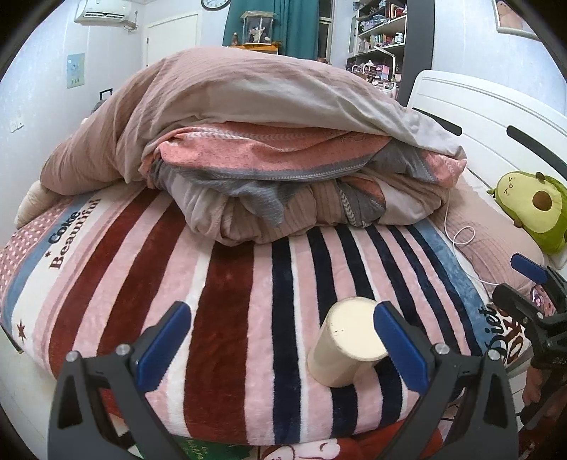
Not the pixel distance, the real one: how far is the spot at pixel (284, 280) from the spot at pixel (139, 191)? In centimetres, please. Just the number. 48.1
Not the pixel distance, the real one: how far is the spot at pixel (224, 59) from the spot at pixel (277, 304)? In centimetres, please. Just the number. 41.9
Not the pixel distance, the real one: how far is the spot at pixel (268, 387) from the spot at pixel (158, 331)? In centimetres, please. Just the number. 18.5
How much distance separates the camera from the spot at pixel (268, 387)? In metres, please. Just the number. 0.205
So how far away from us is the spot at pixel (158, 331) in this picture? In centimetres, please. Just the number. 7.7
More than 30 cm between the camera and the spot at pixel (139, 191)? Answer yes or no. Yes.
